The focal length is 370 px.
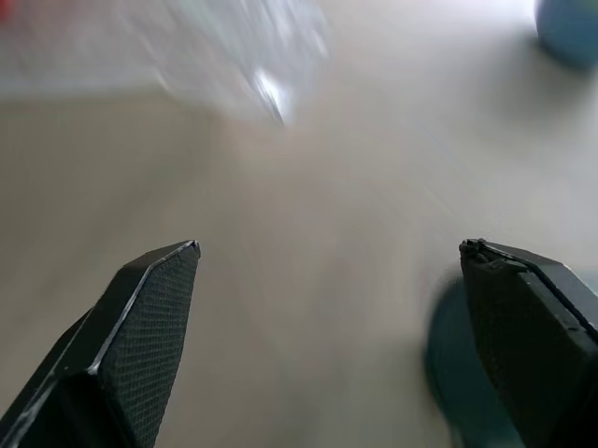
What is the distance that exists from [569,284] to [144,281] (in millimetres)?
80

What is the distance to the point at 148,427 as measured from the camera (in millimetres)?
66

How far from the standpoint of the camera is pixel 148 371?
68 mm

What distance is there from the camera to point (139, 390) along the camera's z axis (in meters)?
0.064

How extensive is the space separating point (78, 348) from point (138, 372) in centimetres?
1.1

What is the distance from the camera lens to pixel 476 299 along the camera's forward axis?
9.0 cm

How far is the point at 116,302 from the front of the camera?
0.216 ft

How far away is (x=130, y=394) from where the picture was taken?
0.201ft

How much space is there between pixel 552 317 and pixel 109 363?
0.244 feet

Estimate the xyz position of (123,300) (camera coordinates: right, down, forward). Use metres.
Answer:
(-0.031, 0.014, 0.066)

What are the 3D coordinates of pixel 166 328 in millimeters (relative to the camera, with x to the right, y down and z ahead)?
(-27, 22, 78)

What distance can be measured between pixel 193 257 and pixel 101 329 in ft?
0.136

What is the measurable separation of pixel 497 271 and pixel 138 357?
7.5 centimetres

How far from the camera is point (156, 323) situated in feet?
0.239

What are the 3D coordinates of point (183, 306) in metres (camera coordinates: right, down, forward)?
(-0.027, 0.020, 0.090)

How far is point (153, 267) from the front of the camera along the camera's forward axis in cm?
7.5

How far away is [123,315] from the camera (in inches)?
2.48
